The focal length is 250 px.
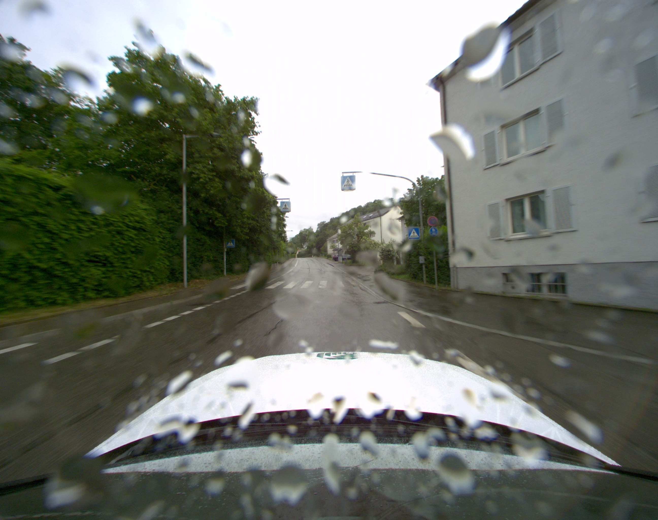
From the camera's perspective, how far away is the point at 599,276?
7.03m

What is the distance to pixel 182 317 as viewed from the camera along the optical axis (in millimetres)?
6903

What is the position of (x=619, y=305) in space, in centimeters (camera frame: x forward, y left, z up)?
(664, -771, -124)

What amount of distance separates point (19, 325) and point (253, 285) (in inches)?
369

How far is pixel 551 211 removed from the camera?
787 centimetres

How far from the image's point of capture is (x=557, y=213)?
773 centimetres

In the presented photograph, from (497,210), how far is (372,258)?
110 ft

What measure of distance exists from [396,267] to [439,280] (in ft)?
20.3

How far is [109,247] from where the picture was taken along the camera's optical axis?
868 centimetres

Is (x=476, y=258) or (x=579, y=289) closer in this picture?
(x=579, y=289)

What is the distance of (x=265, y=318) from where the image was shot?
6462 mm

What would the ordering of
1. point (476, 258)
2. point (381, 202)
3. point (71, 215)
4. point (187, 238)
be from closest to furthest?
point (71, 215) < point (476, 258) < point (381, 202) < point (187, 238)

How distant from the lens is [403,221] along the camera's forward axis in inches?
1947

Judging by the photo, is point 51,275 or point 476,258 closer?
point 51,275

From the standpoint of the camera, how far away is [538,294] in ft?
27.0

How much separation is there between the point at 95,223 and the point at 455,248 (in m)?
13.5

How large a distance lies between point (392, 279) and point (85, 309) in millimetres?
14092

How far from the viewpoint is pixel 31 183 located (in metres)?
6.72

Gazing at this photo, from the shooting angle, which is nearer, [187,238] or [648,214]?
[648,214]

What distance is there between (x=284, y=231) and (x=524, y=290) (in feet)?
109

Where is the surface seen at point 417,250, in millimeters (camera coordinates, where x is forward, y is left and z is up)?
(12989, -4438, 411)

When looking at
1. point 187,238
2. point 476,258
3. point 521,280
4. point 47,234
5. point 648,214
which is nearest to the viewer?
point 648,214

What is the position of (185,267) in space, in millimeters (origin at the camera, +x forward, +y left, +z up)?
(12765, 7663, -449)
